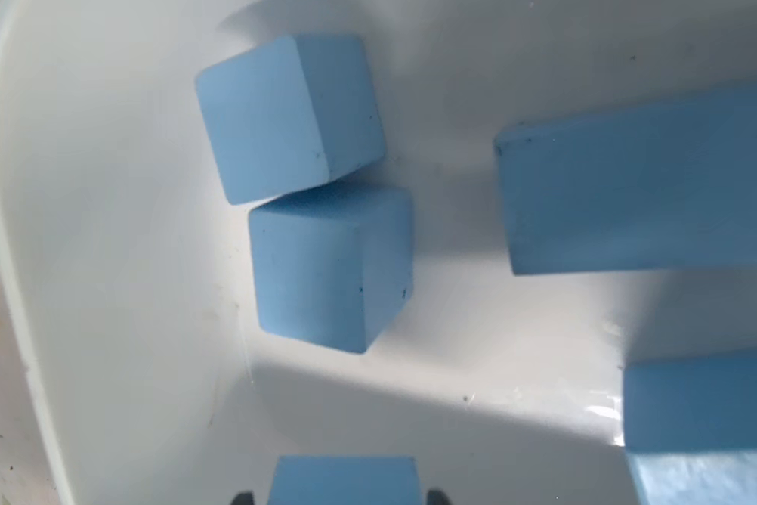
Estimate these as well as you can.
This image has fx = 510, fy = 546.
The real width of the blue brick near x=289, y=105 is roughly 4.1 cm.
